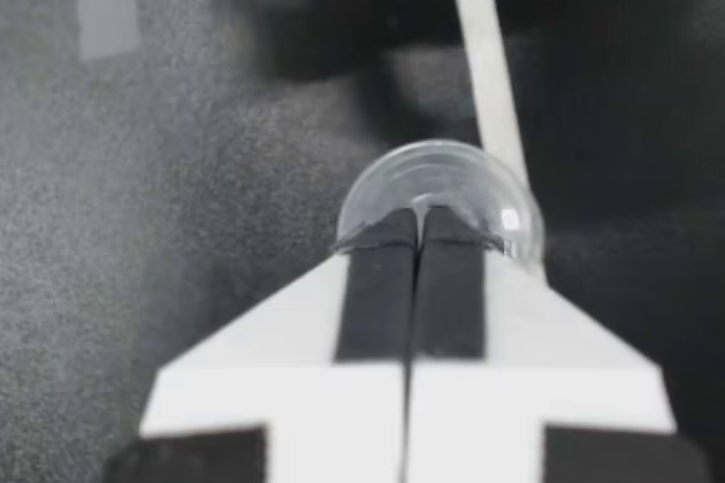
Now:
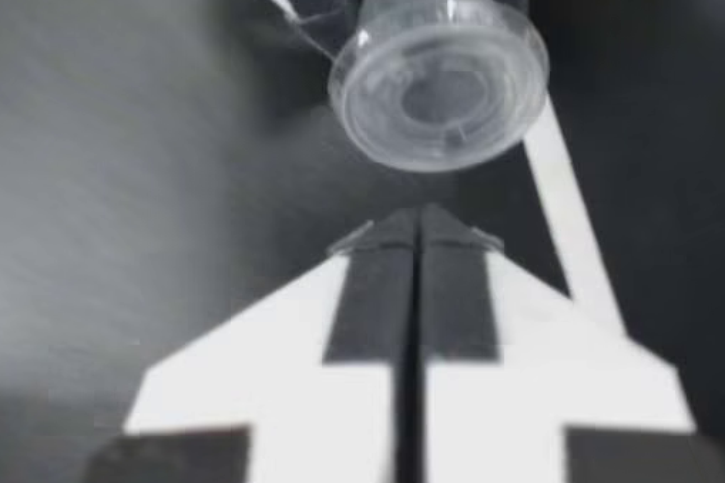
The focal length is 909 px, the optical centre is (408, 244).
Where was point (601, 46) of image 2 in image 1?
[602, 234]
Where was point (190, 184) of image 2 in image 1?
[163, 292]
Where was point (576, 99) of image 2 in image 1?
[570, 281]
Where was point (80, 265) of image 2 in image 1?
[32, 355]
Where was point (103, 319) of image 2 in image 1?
[50, 417]
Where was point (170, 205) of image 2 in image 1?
[139, 310]
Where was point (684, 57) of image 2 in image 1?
[680, 261]
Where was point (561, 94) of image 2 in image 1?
[557, 274]
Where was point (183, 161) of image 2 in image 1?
[159, 266]
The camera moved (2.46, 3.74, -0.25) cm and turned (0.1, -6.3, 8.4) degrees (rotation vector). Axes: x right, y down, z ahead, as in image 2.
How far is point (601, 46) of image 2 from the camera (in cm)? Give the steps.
Same point in image 1: (602, 234)
Lens distortion: small
Without the rotation = (602, 234) rotated by (-0.1, 6.3, -8.4) degrees = (705, 199)
Parallax in y = 199 - 46 = 153 px
Pixels from centre = 199 - 244 = -45 px
Depth = (focal length * move down - pixels from centre * move ahead) / parallax = (909 * 3.74 - (-45) * (-0.25)) / 153 = (3399.66 - 11.25) / 153 = 3388.41 / 153 = 22.1 cm
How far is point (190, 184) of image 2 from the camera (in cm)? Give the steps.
Same point in image 1: (163, 292)
Lens distortion: small
Without the rotation = (163, 292) rotated by (-0.1, 6.3, -8.4) degrees = (277, 320)
Parallax in y = 320 - 184 = 136 px
Pixels from centre = 320 - 244 = 76 px
Depth = (focal length * move down - pixels from centre * move ahead) / parallax = (909 * 3.74 - 76 * (-0.25)) / 136 = (3399.66 - (-19)) / 136 = 3418.66 / 136 = 25.1 cm
